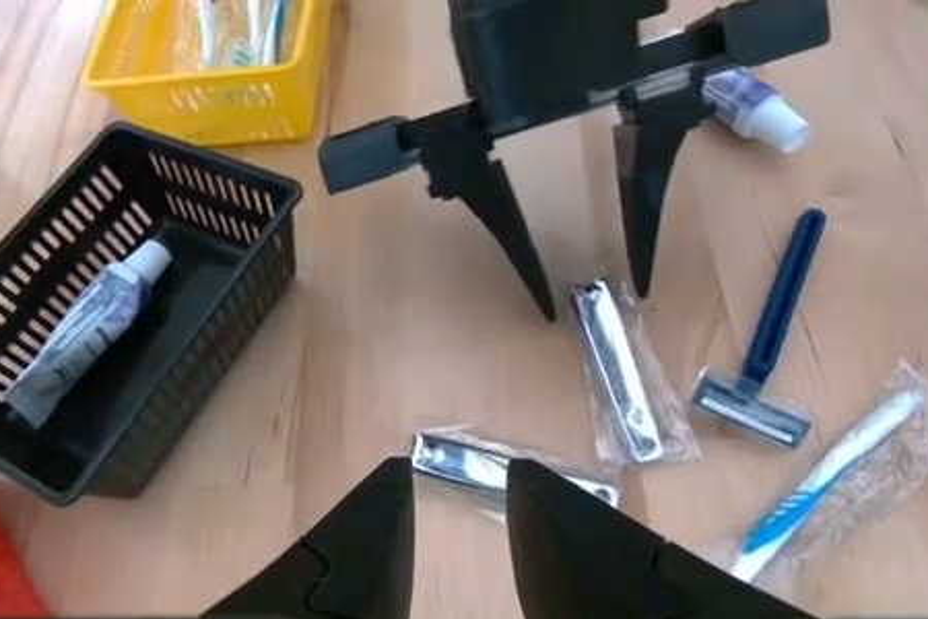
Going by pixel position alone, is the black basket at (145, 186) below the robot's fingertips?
No.
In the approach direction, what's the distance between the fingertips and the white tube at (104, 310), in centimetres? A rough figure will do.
Depth-wise, along the approach, the white tube at (104, 310) lies in front of the fingers by 19 centimetres.
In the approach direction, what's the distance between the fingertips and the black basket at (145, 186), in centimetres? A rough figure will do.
Depth-wise, along the approach, the black basket at (145, 186) lies in front of the fingers by 24 centimetres.
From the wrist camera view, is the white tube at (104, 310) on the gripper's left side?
yes
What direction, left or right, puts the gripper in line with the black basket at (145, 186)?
Horizontally, the black basket at (145, 186) is offset from the gripper to the left.
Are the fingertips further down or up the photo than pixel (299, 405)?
The fingertips are further down in the photo.
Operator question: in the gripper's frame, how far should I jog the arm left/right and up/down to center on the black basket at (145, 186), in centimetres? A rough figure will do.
Aligning the claw with the black basket at (145, 186) in the gripper frame takes 14 centimetres left and 3 centimetres up.
